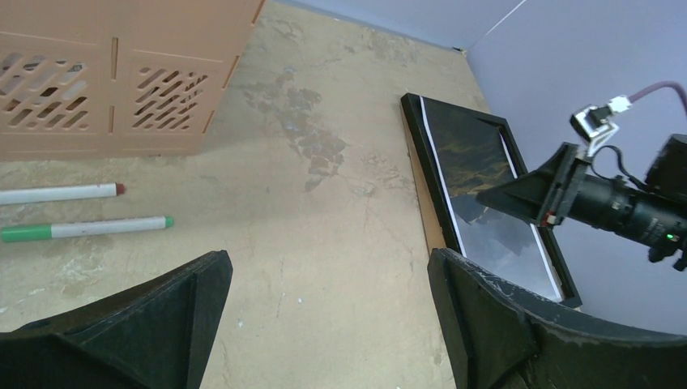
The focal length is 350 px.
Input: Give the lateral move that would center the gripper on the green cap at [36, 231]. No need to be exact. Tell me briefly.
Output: 25 cm to the left or so.
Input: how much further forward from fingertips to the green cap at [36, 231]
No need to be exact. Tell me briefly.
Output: About 9 cm.
